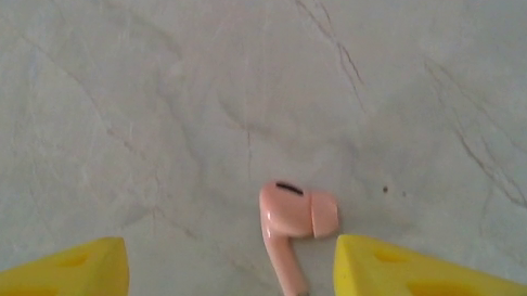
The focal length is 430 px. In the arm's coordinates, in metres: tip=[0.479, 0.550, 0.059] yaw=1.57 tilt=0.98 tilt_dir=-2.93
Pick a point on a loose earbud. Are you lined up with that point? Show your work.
Loose earbud: at (291, 232)
Spot straight below the gripper: (264, 273)
Offset right in the picture ≈ 0.010 m
Offset up in the picture ≈ 0.009 m
Picture right, in the arm's axes = (cos(yaw), sin(yaw)) = (cos(1.57), sin(1.57)) = (0.001, 1.000)
Picture up, in the arm's axes = (-sin(yaw), cos(yaw)) = (-1.000, 0.001)
Move = offset right × picture right + offset up × picture up = 0.010 × (0.001, 1.000) + 0.009 × (-1.000, 0.001) = (-0.009, 0.010) m
Goal = tip + move = (0.479, 0.550) + (-0.009, 0.010) = (0.470, 0.560) m
Distance to move = √((-0.009)² + 0.010²) = 0.013 m
Lined up (within 0.02 m)? 0.013 < 0.02, so yes
